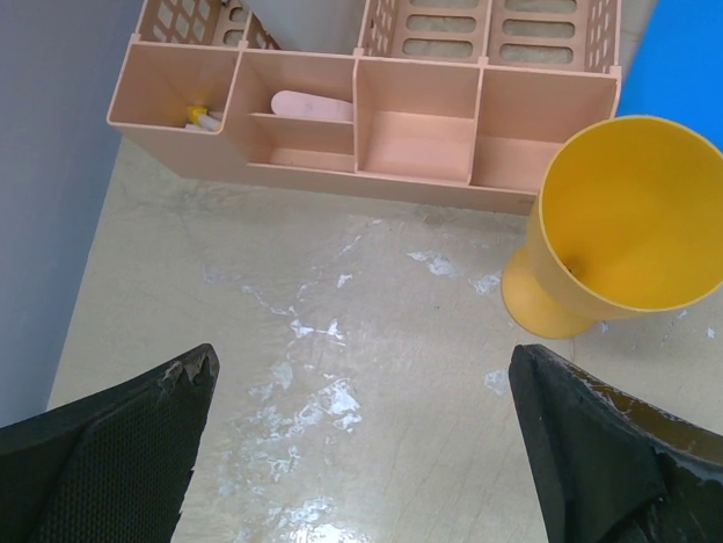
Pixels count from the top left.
With respect to the yellow cup, the peach slotted organizer at (480, 73) is positioned to the left in the frame.
Sliding the yellow cup over to the peach slotted organizer at (480, 73) would move it in the image in this vertical direction: up.
